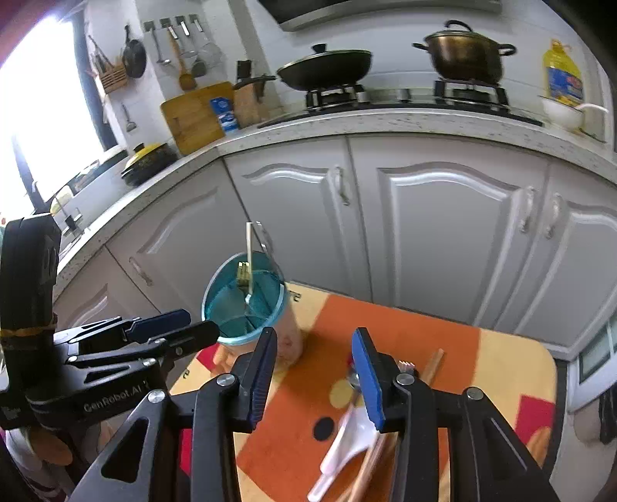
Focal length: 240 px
Q: Assess if the white spoon located at [347, 440] is at a larger distance from the camera than the spot at [175, 321].
A: yes
Q: Assess if the cutting board located at [193, 116] is at a larger distance from the camera than the fork located at [407, 366].
A: yes
Q: Assess if the chopstick located at [434, 365] is at a larger distance from the camera than the wok located at [324, 70].
A: no
Q: Assess if the spot at [359, 258] is at a larger distance from the camera than the spot at [218, 381].
A: yes
Q: Assess if the spot at [499, 391] is at a larger distance from the camera than the spot at [236, 155].
A: no
Q: Assess if the spot at [307, 264] is at a larger distance from the camera than the spot at [254, 394].
A: yes
Q: how far apart the white spoon located at [347, 440] and the cutting board located at [193, 116]
Report lengths in cm. Leave out the unit.
A: 116.2
Q: Between the spot at [499, 391] and the fork located at [407, 366], how far is it? Report lengths in cm. Leave out the unit.
A: 14.4
